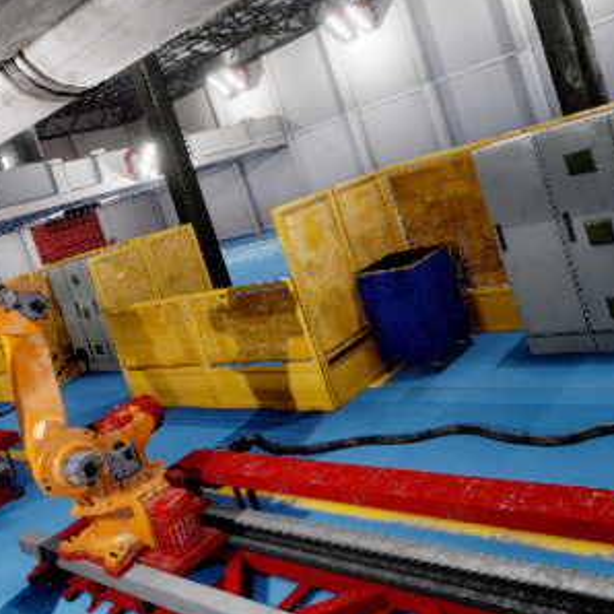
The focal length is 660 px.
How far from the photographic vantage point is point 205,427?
8.15 meters

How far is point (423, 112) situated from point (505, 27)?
4589 mm

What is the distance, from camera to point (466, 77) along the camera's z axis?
23.5 metres

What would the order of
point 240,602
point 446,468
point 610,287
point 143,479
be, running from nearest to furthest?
point 240,602, point 143,479, point 446,468, point 610,287

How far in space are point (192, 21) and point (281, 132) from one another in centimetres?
2867

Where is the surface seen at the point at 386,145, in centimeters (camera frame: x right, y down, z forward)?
(334, -687, 2693)

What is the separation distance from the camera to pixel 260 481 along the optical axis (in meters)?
4.90

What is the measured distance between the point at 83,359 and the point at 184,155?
451cm

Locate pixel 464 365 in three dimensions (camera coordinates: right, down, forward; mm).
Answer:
(1712, 589, 7306)

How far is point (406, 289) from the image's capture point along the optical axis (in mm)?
7200

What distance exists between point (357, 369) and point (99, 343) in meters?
6.82

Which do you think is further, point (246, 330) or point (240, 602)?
point (246, 330)

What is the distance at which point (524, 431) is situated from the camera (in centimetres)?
555

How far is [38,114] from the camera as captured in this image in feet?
10.2

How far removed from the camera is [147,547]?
4.90 metres

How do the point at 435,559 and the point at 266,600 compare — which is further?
the point at 266,600

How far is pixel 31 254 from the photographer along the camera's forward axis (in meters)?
33.3

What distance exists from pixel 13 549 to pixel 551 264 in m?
5.80

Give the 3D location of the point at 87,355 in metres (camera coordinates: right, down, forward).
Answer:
(-4.29, 0.86, 13.27)

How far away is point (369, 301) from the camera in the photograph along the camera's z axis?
25.0ft

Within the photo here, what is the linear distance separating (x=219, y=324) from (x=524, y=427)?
3.88m

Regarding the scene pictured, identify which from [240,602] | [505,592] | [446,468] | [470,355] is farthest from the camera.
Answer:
[470,355]

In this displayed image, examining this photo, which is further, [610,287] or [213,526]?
[610,287]
